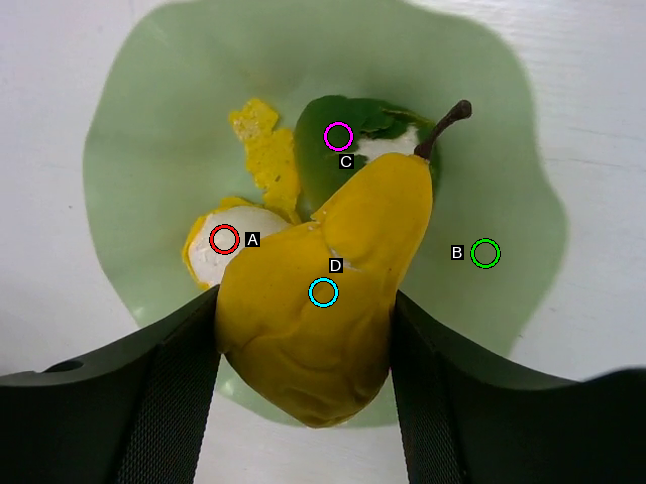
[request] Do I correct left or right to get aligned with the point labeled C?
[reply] right
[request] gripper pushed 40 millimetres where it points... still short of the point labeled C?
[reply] yes
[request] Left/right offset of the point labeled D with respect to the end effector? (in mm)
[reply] right 7 millimetres
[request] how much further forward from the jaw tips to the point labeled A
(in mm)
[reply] approx. 51 millimetres
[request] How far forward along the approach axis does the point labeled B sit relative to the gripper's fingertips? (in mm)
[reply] approx. 36 millimetres
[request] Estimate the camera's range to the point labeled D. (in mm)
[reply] approx. 111 millimetres
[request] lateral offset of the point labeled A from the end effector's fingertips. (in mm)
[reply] left 45 millimetres
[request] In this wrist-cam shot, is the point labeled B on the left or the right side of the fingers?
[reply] right
